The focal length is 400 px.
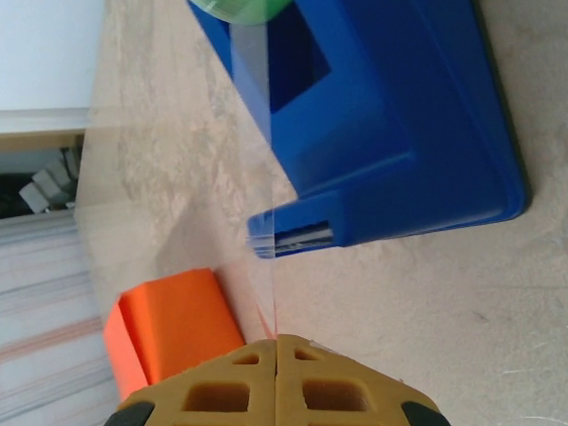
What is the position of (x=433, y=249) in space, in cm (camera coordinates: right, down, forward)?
(5.6, 1.4, 14.9)

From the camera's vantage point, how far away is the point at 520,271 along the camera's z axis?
125 mm

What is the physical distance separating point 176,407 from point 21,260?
0.930 meters

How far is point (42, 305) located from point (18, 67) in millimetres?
502

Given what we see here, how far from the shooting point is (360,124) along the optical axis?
102 millimetres

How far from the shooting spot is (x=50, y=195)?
2.879 meters

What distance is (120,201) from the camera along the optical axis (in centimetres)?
51.5

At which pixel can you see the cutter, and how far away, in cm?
(295, 233), 10.3 cm

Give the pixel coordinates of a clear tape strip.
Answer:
[259,104]

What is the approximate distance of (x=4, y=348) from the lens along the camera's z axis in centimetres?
75.4

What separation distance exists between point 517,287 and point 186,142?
0.825ft

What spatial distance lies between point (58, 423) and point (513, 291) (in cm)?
89.4

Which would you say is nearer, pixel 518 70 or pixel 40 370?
pixel 518 70

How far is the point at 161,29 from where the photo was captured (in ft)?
1.023

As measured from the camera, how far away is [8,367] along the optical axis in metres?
0.747

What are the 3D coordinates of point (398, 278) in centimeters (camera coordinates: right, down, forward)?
(4.7, 2.7, 16.5)

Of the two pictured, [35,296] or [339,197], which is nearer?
[339,197]

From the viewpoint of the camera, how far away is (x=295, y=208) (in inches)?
3.95
